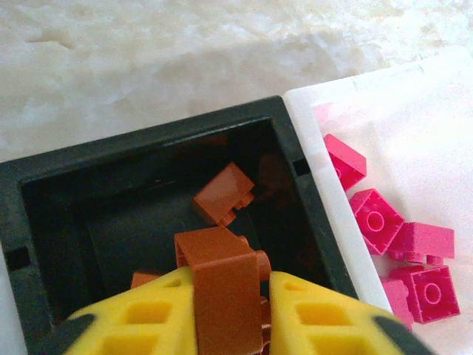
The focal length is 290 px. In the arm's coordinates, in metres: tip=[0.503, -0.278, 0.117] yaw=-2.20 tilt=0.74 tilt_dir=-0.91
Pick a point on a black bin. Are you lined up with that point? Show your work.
Black bin: at (148, 140)
Spot straight below the gripper: (234, 286)
Error right in the picture ≈ -0.032 m
Error up in the picture ≈ 0.054 m
Picture right, in the arm's axes = (cos(yaw), sin(yaw)) = (cos(-2.20), sin(-2.20)) = (-0.589, -0.808)
Picture up, in the arm's axes = (-sin(yaw), cos(yaw)) = (0.808, -0.589)
Move = error right · picture right + error up · picture up = -0.032 · (-0.589, -0.808) + 0.054 · (0.808, -0.589) = (0.062, -0.006) m
New position = tip + move = (0.503, -0.278) + (0.062, -0.006) = (0.565, -0.284) m
Length of the move = √(0.062² + (-0.006)²) = 0.062 m
Lined up (within 0.02 m)? 0.062 ≥ 0.02, so no
